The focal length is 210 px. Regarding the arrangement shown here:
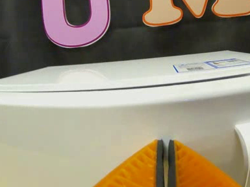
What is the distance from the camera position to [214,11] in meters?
0.511

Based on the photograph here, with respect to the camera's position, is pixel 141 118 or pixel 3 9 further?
pixel 3 9

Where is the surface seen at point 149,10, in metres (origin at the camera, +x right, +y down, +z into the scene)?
(0.067, -0.272, 0.552)

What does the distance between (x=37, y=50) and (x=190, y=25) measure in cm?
53.9

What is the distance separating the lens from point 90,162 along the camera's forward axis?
178mm

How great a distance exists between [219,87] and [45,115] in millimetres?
144

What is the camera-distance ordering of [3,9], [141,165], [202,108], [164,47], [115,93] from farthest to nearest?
[3,9], [164,47], [115,93], [202,108], [141,165]

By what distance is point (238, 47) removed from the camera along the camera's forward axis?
1.750ft

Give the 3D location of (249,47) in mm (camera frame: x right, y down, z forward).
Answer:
(372, -144, 526)

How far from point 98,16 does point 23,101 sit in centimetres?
50.9

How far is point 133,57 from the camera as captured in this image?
618 mm

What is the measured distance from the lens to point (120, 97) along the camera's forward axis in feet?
0.522

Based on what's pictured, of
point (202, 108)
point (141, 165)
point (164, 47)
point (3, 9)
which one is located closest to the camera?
point (141, 165)

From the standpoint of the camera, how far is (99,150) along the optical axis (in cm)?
17.2

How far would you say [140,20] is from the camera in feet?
1.878

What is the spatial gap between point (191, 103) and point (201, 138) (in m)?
0.036

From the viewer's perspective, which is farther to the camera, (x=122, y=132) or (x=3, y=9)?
(x=3, y=9)

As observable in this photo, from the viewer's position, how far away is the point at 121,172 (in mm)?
119

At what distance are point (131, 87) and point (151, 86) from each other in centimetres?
1.8

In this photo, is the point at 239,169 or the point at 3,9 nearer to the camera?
the point at 239,169

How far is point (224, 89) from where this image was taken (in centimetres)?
14.1

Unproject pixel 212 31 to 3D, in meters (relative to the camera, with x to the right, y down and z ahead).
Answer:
(0.252, -0.200, 0.534)

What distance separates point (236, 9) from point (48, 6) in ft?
2.057
